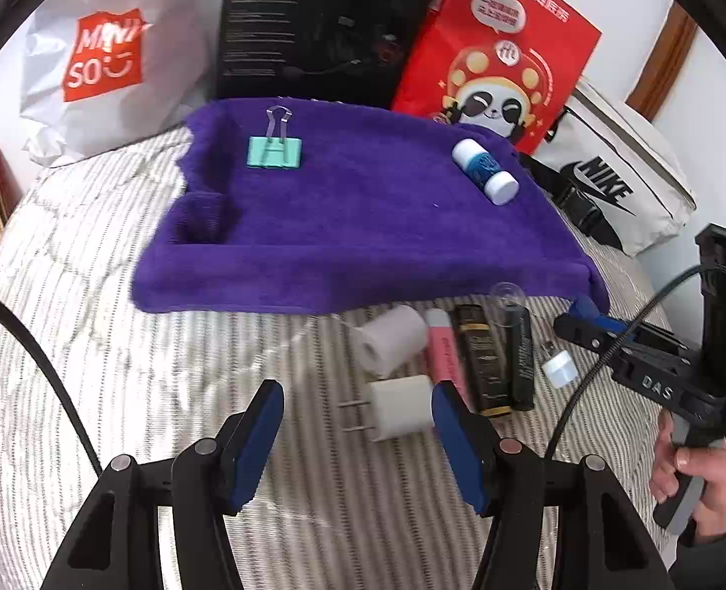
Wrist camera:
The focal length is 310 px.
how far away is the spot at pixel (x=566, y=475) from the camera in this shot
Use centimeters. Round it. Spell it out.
six centimetres
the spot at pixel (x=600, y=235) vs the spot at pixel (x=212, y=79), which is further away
the spot at pixel (x=600, y=235)
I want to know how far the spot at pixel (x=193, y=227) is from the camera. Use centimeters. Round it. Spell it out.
fifteen centimetres
